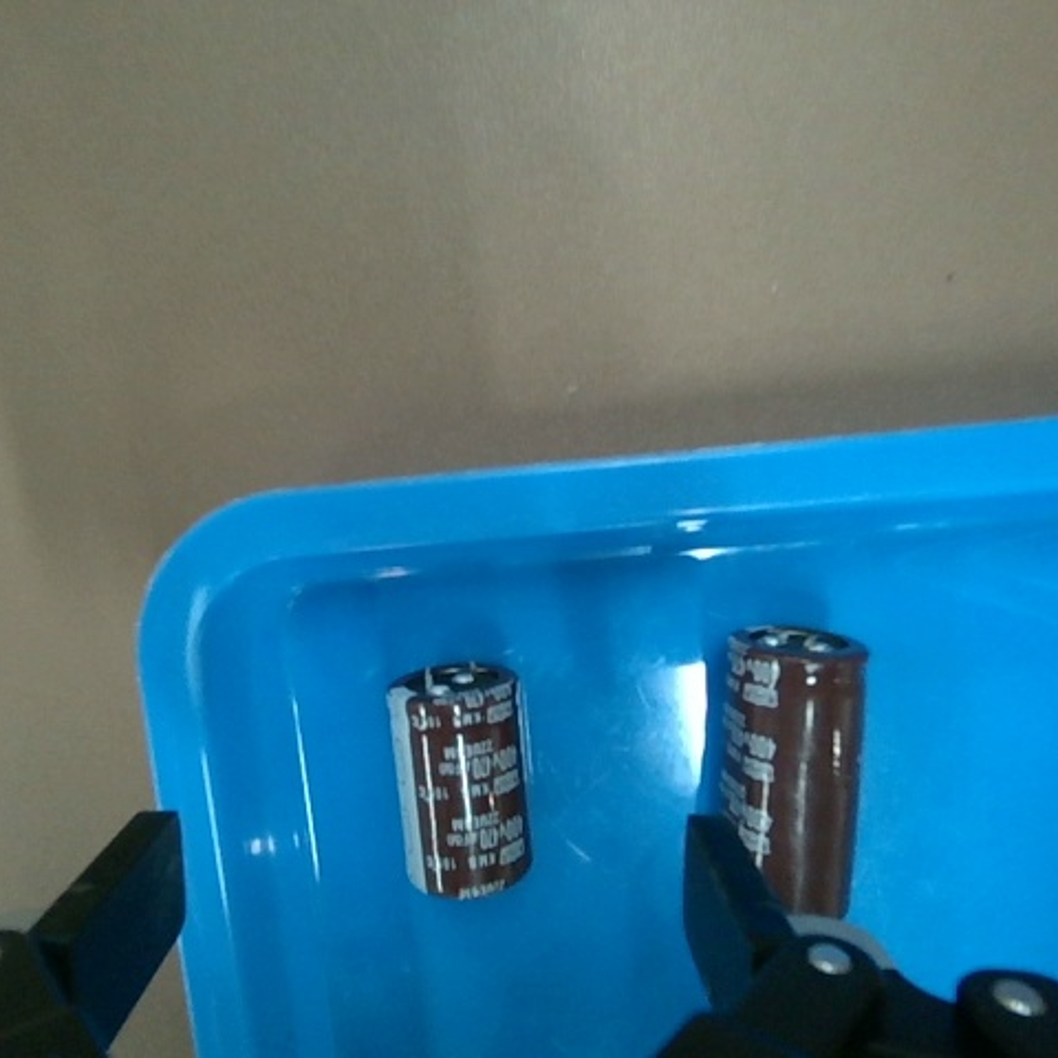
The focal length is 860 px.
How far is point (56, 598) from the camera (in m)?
0.217
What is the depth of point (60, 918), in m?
0.116
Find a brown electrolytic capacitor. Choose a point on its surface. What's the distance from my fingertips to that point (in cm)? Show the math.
Where the fingertips would meet: at (433, 861), depth ≈ 16.4 cm
Brown electrolytic capacitor: at (792, 761), depth ≈ 18.0 cm
Forward = object depth - fingertip depth = 18.0 - 16.4 = 1.6 cm
Right of the fingertips ≈ 7.5 cm
Down from the fingertips ≈ -1.5 cm
Total distance = √(forward² + right² + down²) = √(1.6² + 7.5² + (-1.5)²) = 7.8 cm
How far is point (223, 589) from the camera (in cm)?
18.2
